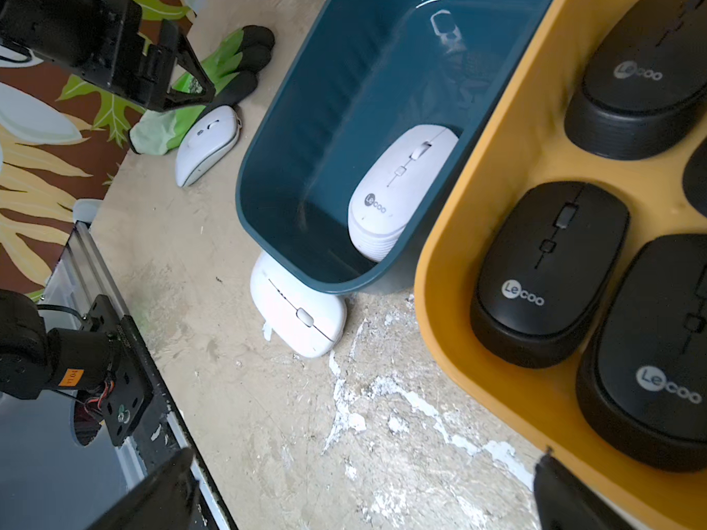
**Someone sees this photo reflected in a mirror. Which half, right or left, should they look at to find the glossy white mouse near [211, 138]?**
right

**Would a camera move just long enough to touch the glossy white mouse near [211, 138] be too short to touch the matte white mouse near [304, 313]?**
no

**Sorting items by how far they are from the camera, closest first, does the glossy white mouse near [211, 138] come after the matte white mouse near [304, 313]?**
yes

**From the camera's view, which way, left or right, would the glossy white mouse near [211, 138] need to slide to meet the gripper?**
right

